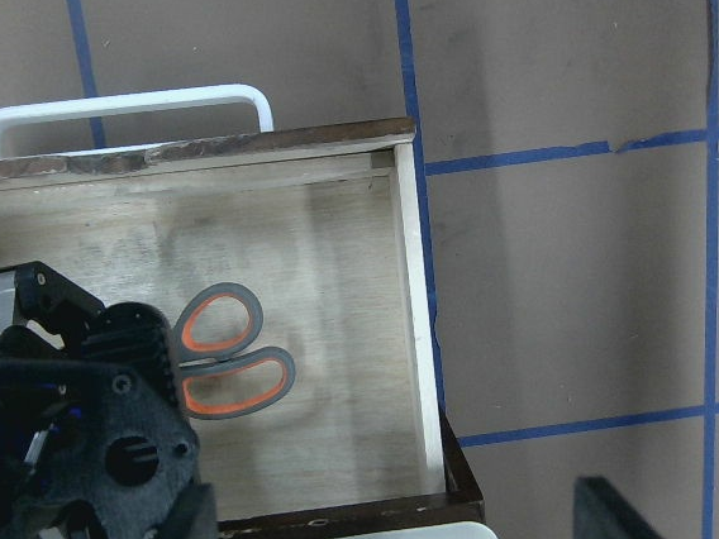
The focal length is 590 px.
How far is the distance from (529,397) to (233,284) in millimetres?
280

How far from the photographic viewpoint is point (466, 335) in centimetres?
48.6

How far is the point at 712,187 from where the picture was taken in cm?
47.2

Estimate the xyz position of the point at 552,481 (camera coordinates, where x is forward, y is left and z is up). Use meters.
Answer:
(0.515, -0.169, -0.186)

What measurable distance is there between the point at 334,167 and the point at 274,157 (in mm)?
40

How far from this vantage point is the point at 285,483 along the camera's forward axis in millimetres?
372

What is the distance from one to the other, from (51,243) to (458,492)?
27.6 centimetres

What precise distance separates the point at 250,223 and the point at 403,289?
10.1cm

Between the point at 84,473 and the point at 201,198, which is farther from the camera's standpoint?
the point at 201,198

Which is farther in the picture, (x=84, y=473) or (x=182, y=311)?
(x=182, y=311)

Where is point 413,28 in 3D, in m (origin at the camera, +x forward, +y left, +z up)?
(0.438, -0.040, 0.178)

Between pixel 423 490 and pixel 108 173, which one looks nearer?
pixel 108 173

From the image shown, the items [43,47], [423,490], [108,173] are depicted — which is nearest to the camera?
[108,173]

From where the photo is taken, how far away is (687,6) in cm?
44.5

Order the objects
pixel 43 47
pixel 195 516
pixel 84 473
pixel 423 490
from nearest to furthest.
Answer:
pixel 195 516
pixel 84 473
pixel 423 490
pixel 43 47

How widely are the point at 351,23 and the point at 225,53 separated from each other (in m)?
0.095

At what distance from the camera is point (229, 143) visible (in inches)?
11.48

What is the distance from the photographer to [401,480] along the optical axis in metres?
0.371

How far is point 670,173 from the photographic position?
0.468 metres

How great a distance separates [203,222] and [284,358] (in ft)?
0.319

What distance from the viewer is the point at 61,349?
9.34 inches

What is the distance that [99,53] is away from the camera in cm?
43.1

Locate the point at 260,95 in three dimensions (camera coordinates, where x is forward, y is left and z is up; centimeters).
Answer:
(32.3, 5.5, 9.6)
